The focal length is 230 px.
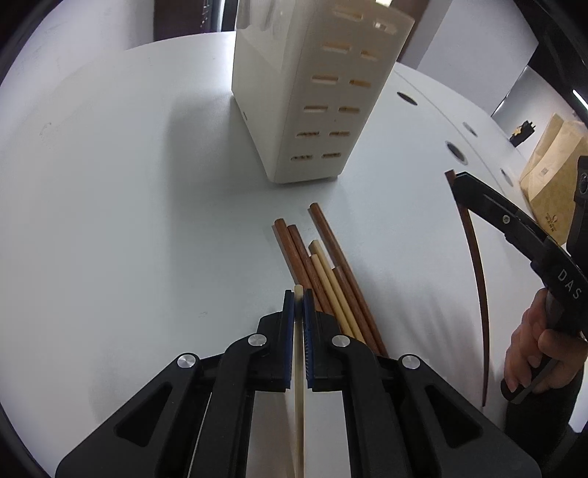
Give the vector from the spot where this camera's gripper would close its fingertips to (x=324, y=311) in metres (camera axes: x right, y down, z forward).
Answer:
(0.017, 0.005, 0.001)

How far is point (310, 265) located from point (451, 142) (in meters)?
0.385

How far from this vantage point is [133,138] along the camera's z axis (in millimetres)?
167

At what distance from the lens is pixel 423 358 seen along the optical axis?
0.420ft

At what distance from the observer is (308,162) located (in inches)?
6.41

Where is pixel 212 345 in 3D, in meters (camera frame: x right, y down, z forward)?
(-0.046, 0.055, 0.109)

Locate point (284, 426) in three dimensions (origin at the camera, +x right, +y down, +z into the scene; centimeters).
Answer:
(-0.7, 9.9, 9.5)

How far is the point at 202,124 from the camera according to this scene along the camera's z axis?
0.633 feet

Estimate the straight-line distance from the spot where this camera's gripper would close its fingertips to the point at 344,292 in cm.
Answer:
3.3

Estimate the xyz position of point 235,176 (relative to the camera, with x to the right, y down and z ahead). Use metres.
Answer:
(-0.048, -0.054, 0.168)

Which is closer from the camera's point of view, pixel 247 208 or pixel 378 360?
pixel 378 360

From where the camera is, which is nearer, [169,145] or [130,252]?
[130,252]

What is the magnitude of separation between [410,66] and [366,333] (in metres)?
2.188

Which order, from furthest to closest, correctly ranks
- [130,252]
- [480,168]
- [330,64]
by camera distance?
[480,168] → [130,252] → [330,64]

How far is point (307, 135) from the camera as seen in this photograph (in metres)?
0.140

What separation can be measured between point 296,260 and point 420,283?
101 mm

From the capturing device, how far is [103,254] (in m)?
0.113

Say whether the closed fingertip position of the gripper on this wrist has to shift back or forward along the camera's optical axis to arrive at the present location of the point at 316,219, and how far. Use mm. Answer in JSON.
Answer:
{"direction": "forward", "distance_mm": 34}

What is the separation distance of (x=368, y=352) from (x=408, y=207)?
0.167 metres

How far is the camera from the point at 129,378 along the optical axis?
0.084m

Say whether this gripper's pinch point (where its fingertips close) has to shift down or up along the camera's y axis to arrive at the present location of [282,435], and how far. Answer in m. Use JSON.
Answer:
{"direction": "down", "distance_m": 0.070}

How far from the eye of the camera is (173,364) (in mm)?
60

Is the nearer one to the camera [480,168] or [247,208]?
[247,208]

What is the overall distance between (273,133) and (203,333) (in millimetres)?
131

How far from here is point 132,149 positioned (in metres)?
0.161

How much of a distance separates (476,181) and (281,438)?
17.4cm

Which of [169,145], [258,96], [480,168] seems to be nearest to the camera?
[258,96]
